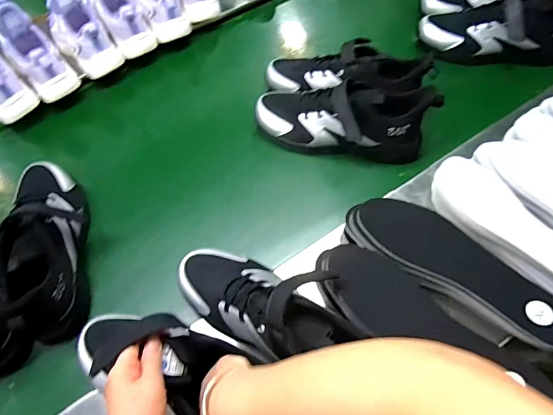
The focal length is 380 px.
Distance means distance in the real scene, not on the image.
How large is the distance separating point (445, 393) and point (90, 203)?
580 mm

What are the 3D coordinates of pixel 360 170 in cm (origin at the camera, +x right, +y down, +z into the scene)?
(14.3, -6.6, 66.6)

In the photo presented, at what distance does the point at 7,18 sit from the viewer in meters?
0.645

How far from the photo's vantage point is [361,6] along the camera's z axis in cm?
93.4

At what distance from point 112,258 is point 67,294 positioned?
0.094 m

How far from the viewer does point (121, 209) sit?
0.626 metres

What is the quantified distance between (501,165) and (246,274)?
41.6 centimetres

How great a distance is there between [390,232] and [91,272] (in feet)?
1.456

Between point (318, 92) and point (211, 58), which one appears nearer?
point (318, 92)

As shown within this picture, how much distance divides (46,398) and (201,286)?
0.830 ft

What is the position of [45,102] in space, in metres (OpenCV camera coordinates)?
(-0.451, -0.205, 0.686)

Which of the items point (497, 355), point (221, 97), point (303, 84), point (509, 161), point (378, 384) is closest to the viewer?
point (378, 384)

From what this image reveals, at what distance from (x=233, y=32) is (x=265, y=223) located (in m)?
0.491

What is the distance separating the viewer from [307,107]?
0.640 meters

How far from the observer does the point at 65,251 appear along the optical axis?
0.521 metres

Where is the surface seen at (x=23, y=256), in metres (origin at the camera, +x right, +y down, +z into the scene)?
(-0.333, 0.064, 0.476)

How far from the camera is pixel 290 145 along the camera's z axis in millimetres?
665

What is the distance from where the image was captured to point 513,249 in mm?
530

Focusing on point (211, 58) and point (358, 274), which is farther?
point (211, 58)

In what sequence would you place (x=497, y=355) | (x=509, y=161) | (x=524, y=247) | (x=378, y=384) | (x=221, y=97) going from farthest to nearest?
(x=221, y=97), (x=509, y=161), (x=524, y=247), (x=497, y=355), (x=378, y=384)

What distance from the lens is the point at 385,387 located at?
9.67 inches

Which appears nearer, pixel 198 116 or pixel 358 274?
pixel 358 274

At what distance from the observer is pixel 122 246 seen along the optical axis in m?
0.601
